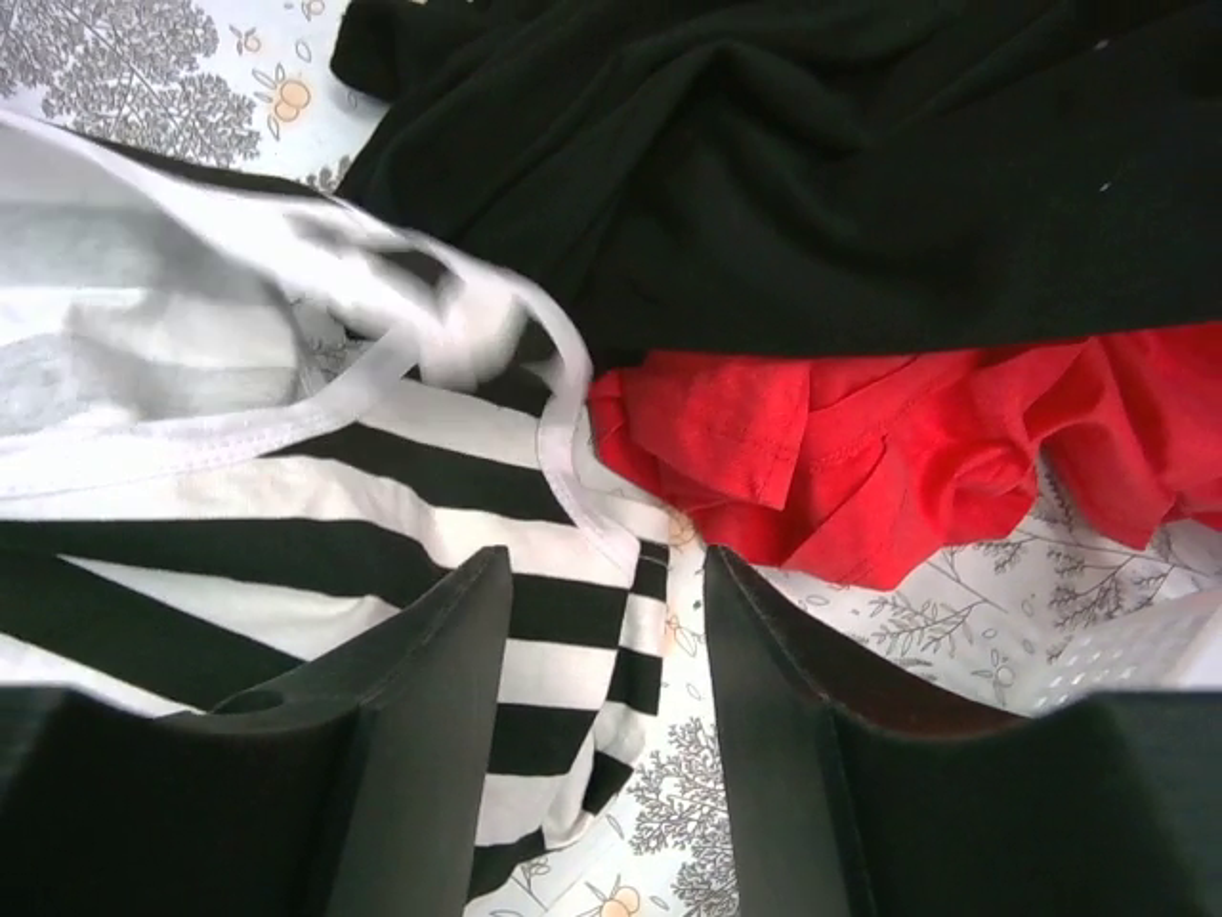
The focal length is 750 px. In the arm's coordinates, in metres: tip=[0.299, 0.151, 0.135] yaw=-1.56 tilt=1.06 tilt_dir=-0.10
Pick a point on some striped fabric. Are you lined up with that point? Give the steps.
Striped fabric: at (163, 593)
Going straight down, the gripper lands at: (557, 578)
Gap right in the picture ≈ -0.096 m
Gap up in the picture ≈ -0.006 m
Picture right, in the arm's axes = (cos(yaw), sin(yaw)) = (cos(-1.56), sin(-1.56)) = (0.011, -1.000)
Picture up, in the arm's axes = (-sin(yaw), cos(yaw)) = (1.000, 0.011)
Move = gap right * picture right + gap up * picture up = -0.096 * (0.011, -1.000) + (-0.006) * (1.000, 0.011) = (-0.007, 0.096) m
Goal = tip + move = (0.299, 0.151) + (-0.007, 0.096) = (0.292, 0.247) m
Length of the move = sqrt((-0.007)^2 + 0.096^2) = 0.096 m
Lined up (within 0.02 m)? 0.096 >= 0.02, so no
